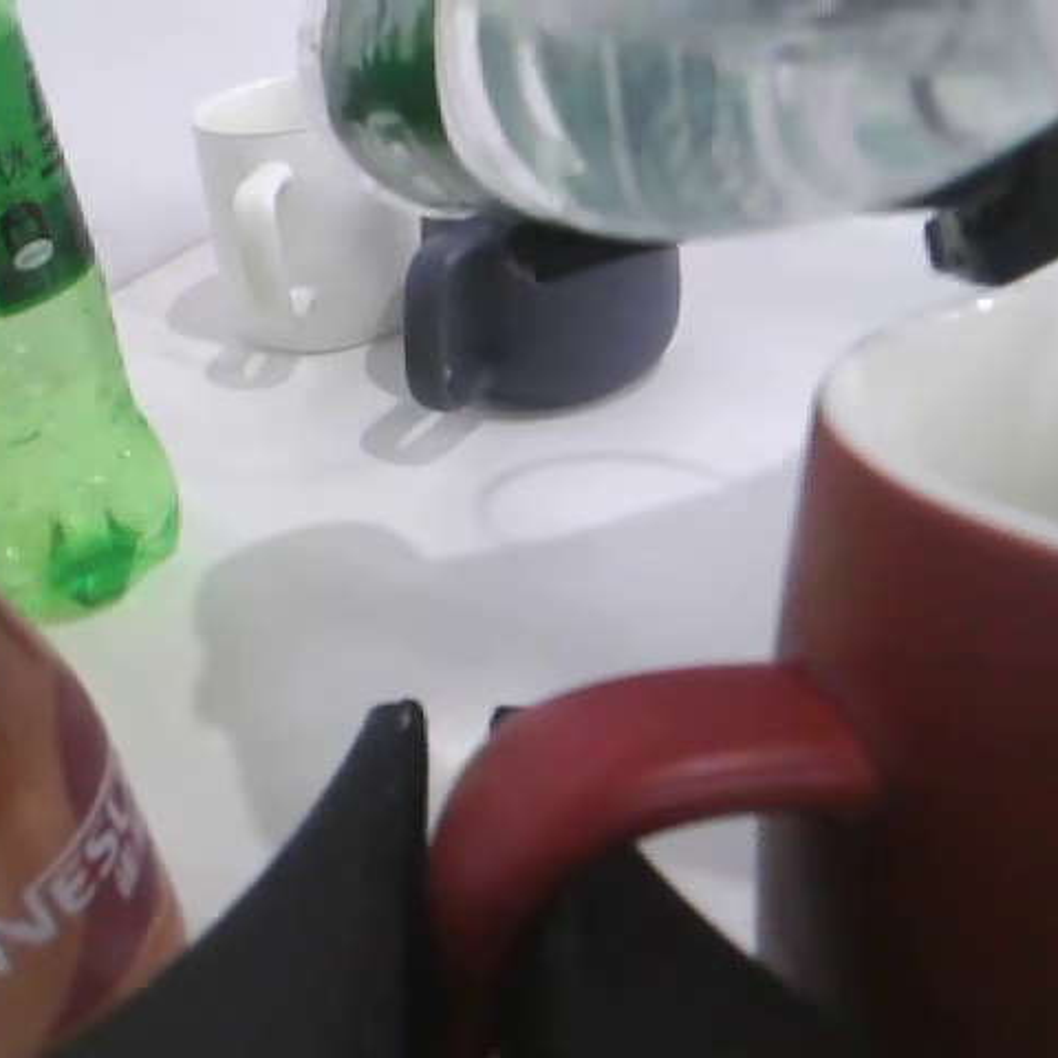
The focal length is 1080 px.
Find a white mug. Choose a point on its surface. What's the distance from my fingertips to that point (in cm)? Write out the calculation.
Where the fingertips would meet: at (450, 777), depth: about 12.0 cm
White mug: at (314, 254), depth: about 39.4 cm
Ahead = object depth - fingertip depth = 39.4 - 12.0 = 27.4 cm
Right of the fingertips: about -4.5 cm
Down from the fingertips: about -11.8 cm
Total distance = sqrt(ahead^2 + right^2 + down^2) = sqrt(27.4^2 + (-4.5)^2 + (-11.8)^2) = 30.2 cm
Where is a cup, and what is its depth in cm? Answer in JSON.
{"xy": [541, 318], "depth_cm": 34.3}
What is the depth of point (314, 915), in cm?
7.7
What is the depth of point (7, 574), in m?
0.297
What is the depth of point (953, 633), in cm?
6.9
